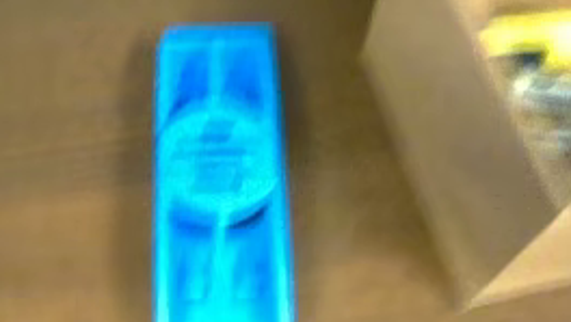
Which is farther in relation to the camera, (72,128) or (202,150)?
(72,128)

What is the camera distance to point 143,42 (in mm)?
348

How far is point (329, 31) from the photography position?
1.171 feet

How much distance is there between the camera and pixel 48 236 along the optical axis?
299mm

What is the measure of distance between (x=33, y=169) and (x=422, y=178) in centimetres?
17.4

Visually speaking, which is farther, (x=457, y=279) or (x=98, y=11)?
(x=98, y=11)

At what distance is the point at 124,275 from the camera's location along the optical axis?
29.4 centimetres

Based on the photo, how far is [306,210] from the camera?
0.31m

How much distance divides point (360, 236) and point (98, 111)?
0.442ft

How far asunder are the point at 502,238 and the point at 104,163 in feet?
0.56

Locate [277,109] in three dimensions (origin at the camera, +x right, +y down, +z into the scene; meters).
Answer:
(-0.005, -0.024, 0.327)

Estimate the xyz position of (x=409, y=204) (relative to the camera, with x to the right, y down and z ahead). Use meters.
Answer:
(0.053, 0.019, 0.317)

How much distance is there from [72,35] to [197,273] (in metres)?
0.15

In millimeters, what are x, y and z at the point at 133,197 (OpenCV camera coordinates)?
(-69, 16, 310)

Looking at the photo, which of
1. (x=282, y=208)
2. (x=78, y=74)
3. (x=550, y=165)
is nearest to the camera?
(x=550, y=165)

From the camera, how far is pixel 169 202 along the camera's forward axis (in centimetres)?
28.4

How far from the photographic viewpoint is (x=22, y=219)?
302 mm

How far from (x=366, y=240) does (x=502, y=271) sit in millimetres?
61

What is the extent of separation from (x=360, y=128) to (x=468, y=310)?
9.3 centimetres

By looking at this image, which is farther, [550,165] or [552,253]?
[552,253]

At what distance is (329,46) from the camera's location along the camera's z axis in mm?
353

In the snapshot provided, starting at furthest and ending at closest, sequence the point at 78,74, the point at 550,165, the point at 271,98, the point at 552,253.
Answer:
the point at 78,74 → the point at 271,98 → the point at 552,253 → the point at 550,165

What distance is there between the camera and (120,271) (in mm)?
295
